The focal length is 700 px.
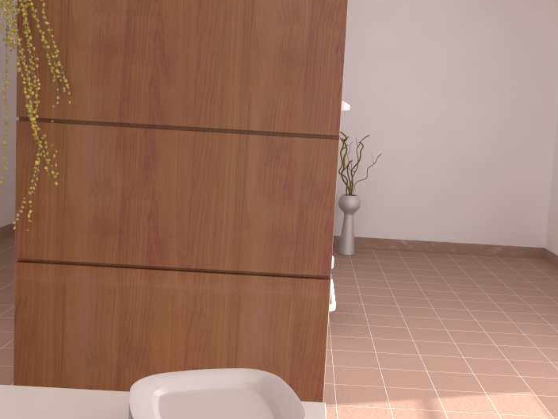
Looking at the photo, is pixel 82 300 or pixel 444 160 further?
pixel 444 160

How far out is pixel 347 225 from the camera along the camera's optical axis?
20.8 ft

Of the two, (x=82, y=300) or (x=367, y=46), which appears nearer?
(x=82, y=300)

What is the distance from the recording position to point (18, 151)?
6.55 ft

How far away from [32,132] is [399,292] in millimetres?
3589

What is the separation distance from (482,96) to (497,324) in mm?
2807

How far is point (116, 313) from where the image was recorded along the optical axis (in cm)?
205

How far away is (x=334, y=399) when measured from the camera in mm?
3149

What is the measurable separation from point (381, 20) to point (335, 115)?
15.8 feet

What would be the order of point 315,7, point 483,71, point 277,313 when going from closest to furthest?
point 315,7 < point 277,313 < point 483,71

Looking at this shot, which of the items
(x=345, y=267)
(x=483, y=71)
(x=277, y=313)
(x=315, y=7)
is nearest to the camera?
(x=315, y=7)

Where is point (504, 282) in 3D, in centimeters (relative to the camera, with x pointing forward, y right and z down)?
(557, 181, 59)

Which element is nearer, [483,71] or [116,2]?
[116,2]

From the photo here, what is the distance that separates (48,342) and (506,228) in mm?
5425

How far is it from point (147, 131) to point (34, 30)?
1.33ft

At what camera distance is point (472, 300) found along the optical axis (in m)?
4.98

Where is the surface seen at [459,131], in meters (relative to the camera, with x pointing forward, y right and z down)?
(6.57, 1.71, -0.74)

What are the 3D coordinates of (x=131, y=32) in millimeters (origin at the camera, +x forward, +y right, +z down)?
(1935, -404, -485)

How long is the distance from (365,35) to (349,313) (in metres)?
3.04

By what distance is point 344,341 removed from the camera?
3949 millimetres

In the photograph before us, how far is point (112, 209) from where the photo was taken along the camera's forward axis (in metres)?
2.01

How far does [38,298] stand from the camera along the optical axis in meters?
2.05

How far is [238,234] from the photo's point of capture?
6.56 ft
